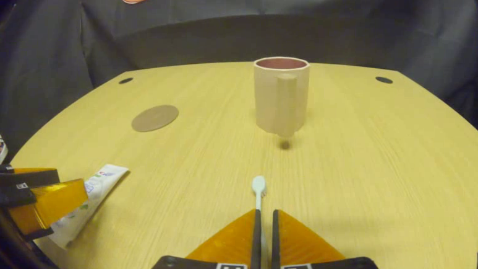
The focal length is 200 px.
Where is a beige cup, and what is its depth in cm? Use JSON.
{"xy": [281, 72], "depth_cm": 21.8}
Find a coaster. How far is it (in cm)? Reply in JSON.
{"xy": [157, 117], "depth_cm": 32.9}
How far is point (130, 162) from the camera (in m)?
0.224
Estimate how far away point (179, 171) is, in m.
0.214
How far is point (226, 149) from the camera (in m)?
0.251
